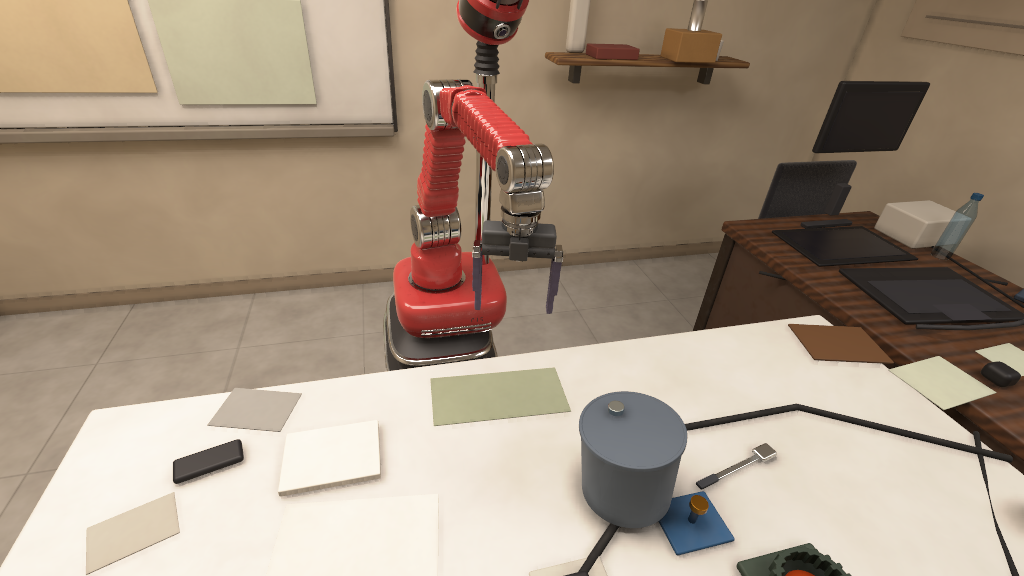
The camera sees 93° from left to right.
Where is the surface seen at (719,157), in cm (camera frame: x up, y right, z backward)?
(83.2, 132.3, -311.6)

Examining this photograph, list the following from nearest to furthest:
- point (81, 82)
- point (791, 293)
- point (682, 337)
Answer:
point (682, 337)
point (791, 293)
point (81, 82)

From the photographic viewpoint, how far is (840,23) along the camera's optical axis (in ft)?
9.254

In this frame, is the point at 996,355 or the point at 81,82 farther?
the point at 81,82

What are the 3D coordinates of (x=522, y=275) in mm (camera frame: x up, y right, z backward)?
(80, 67, -3138)

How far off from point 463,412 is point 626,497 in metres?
0.446

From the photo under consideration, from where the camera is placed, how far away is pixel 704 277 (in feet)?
10.653

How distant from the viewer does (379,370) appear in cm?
234.8

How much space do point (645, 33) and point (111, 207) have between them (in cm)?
282.5

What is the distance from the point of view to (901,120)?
202.8 centimetres

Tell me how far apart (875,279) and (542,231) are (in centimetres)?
163.1

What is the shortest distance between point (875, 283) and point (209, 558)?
214.9 centimetres

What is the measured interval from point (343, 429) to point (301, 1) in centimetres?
192.2

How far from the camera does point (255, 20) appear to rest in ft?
6.867

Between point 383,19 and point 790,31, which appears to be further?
point 790,31

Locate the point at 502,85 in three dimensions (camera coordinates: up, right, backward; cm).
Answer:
(105.0, -4.9, -253.4)

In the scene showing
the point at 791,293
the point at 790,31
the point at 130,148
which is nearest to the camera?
the point at 791,293

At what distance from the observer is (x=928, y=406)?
130.9 centimetres

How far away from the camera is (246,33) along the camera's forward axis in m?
2.110

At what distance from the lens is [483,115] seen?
34.46 inches

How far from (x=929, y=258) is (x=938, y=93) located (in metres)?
1.125

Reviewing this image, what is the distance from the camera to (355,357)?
2.414 meters

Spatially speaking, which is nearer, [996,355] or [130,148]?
[996,355]
